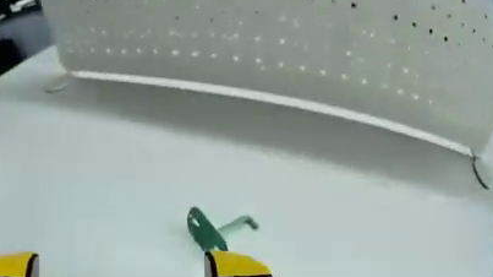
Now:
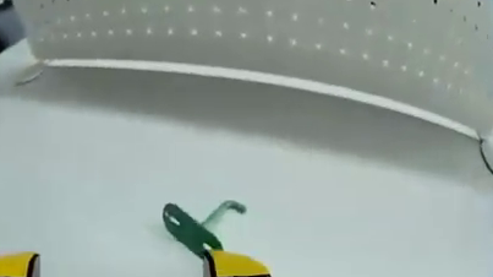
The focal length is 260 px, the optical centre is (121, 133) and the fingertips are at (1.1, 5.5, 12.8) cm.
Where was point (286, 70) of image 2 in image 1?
[293, 92]
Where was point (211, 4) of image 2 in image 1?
[228, 31]
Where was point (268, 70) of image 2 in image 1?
[276, 92]
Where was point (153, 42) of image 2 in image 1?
[176, 62]
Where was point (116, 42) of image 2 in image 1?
[144, 60]
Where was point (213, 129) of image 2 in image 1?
[231, 144]
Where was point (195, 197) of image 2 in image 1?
[213, 206]
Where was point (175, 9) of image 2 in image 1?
[197, 33]
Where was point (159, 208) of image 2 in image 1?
[184, 212]
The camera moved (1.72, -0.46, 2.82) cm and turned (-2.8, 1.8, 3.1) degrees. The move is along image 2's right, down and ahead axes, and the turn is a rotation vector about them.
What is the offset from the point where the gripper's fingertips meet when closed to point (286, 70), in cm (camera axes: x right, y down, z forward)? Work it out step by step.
Same point in image 1: (293, 92)
Lens distortion: too large to triangulate
Depth ≈ 21.3 cm
Right of the camera ≈ 16.3 cm
Down from the camera ≈ -6.2 cm
From the fingertips = (right, down, depth) - fingertips = (16.3, -6.2, 21.3) - (1.1, 5.5, 12.8) = (15.2, -11.7, 8.5) cm
Between the fingers? no
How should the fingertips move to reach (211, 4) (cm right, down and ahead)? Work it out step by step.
Same point in image 1: (228, 31)
Lens distortion: too large to triangulate
Depth ≈ 21.3 cm
Right of the camera ≈ 8.5 cm
Down from the camera ≈ -12.2 cm
From the fingertips = (right, down, depth) - fingertips = (8.5, -12.2, 21.3) - (1.1, 5.5, 12.8) = (7.4, -17.7, 8.5) cm
Between the fingers? no
